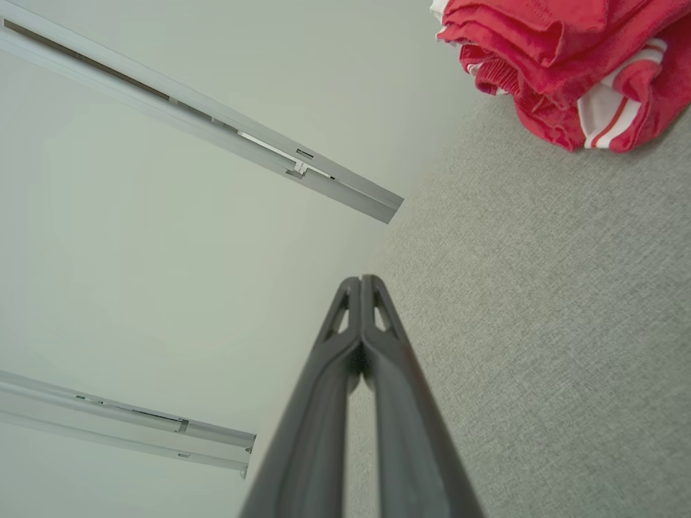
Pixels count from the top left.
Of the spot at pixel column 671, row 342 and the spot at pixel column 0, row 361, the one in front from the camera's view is the spot at pixel column 671, row 342.
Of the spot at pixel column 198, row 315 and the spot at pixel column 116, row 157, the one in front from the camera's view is the spot at pixel column 116, row 157.
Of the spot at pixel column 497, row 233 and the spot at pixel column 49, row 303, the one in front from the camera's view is the spot at pixel column 497, row 233.
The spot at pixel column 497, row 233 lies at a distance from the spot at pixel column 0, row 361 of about one hundred thirty-five centimetres.
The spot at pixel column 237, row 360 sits one hundred eight centimetres from the camera.
